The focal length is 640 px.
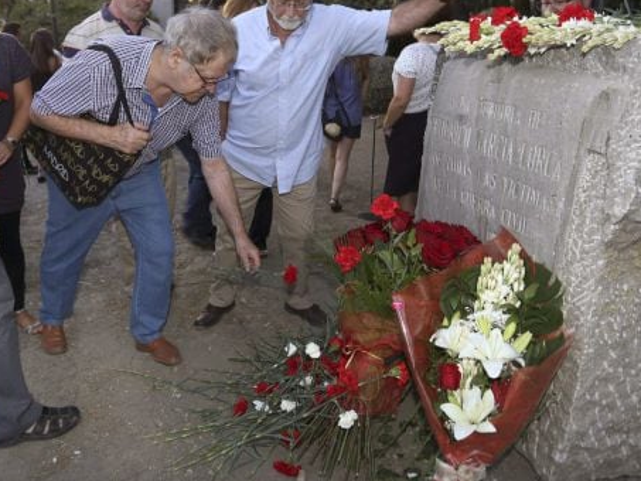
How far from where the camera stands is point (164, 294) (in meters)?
3.10

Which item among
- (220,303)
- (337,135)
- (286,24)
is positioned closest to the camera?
(286,24)

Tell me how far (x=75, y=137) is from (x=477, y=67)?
176cm

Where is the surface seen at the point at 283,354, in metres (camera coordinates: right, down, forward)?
(-0.17, 0.50, 2.87)

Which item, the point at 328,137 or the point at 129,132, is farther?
the point at 328,137

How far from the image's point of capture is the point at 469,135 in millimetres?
2856

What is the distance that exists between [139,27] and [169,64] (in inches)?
57.9

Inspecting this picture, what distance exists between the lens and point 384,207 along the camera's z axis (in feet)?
8.20

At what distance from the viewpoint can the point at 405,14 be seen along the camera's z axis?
301 centimetres

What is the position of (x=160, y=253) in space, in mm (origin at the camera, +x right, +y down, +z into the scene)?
(-751, 61, 2968)

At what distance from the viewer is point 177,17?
2389 millimetres

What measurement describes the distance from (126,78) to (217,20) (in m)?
0.46

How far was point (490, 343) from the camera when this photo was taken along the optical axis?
1.98 m

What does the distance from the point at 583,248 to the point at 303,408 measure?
117cm

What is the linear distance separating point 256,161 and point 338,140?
2.30 meters

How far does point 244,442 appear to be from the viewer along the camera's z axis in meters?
2.43

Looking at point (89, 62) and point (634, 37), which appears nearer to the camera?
point (634, 37)

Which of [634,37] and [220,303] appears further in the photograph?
[220,303]

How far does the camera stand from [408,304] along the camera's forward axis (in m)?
2.18

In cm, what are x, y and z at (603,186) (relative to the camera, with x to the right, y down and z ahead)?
(89, -18, 208)

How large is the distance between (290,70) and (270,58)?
112 mm

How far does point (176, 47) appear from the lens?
2384mm

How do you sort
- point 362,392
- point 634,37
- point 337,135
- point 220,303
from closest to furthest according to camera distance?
point 634,37
point 362,392
point 220,303
point 337,135
